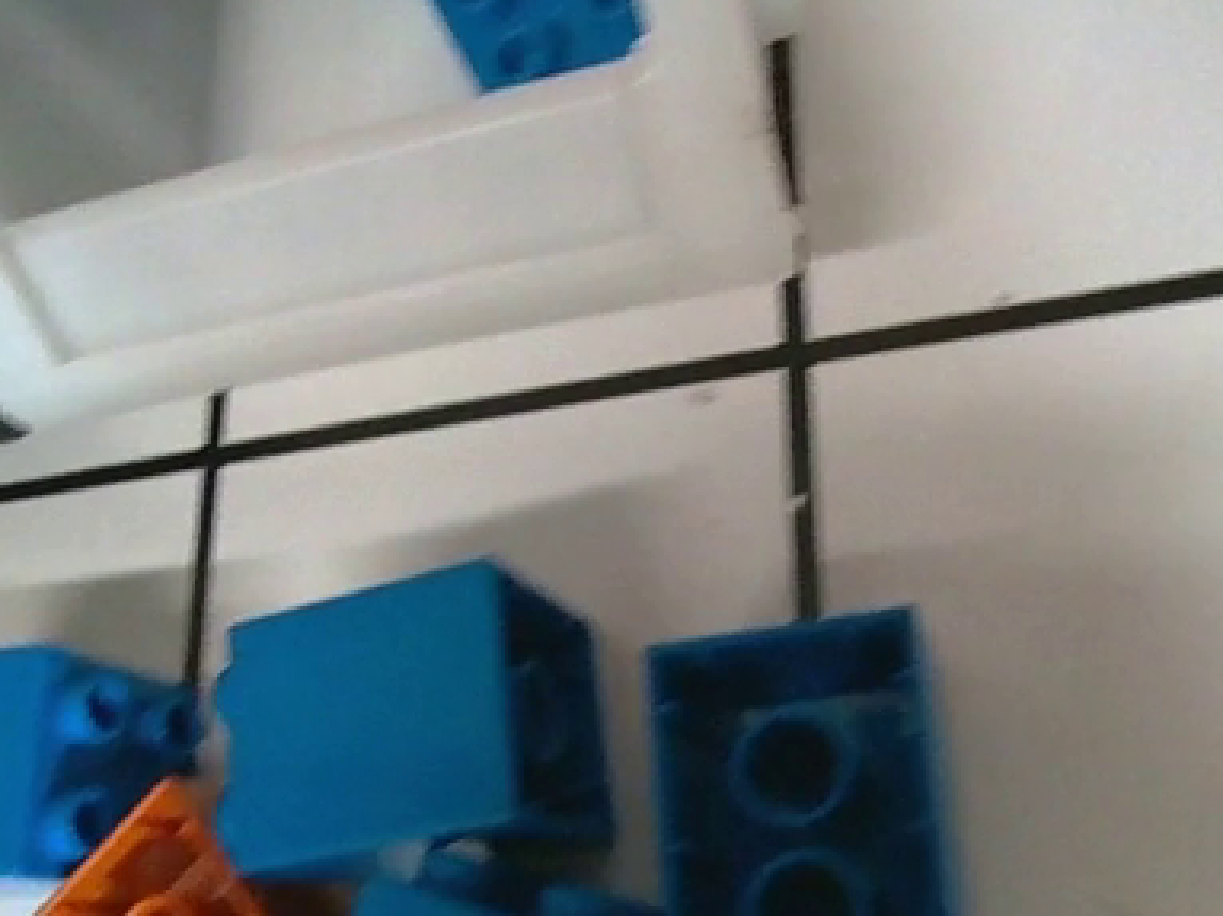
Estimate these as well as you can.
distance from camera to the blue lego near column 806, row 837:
141 mm
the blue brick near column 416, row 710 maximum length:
47 mm
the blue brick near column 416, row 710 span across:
31 mm
